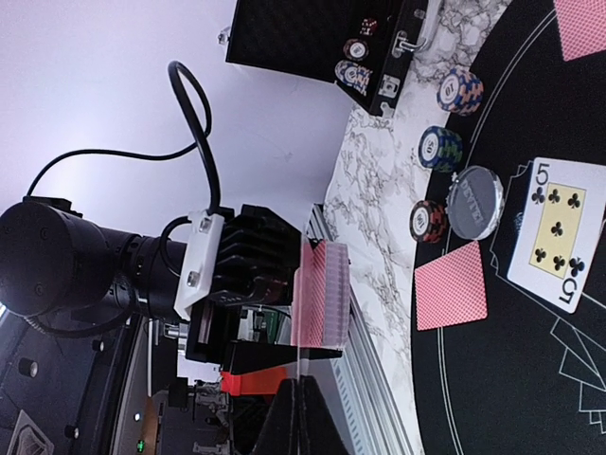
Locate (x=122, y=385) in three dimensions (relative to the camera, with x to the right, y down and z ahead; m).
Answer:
(-2.570, 2.380, 4.004)

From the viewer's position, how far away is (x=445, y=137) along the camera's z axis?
258 millimetres

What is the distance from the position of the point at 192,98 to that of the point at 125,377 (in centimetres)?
491.3

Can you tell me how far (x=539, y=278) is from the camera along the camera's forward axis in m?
0.170

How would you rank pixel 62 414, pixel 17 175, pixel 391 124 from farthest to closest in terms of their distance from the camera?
pixel 62 414, pixel 17 175, pixel 391 124

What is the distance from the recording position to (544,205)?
171mm

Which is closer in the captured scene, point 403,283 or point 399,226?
point 403,283

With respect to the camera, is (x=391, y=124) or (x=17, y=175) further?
(x=17, y=175)

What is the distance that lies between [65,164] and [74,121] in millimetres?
109

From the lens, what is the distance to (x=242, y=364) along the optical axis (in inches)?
6.97

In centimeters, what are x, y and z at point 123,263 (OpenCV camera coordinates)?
(-11.2, 2.5, 19.3)

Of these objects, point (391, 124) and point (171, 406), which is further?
point (171, 406)

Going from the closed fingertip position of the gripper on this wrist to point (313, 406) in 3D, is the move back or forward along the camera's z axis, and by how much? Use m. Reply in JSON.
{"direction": "back", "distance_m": 0.019}

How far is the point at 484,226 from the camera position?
22.0 cm

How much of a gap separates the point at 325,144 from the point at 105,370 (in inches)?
197.54

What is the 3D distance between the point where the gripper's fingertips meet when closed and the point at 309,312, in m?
0.098

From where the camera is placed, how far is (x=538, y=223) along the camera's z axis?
0.176 meters

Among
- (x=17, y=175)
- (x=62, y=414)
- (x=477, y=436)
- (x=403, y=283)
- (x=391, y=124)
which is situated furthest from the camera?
(x=62, y=414)

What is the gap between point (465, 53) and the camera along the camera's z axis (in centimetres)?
26.0

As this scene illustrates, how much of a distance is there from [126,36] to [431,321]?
0.673 m

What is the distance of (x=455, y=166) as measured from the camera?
0.269 metres

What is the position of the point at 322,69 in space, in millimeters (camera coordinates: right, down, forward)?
(51, -288, 559)

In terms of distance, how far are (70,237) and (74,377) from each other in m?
4.819

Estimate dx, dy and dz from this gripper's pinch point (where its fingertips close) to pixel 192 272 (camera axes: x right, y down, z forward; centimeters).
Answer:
(-4.7, -3.1, 4.7)

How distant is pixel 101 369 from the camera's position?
4.003 meters

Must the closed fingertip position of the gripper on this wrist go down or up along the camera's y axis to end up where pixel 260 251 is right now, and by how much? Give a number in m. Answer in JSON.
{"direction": "up", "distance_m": 0.042}

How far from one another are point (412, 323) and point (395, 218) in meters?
0.128
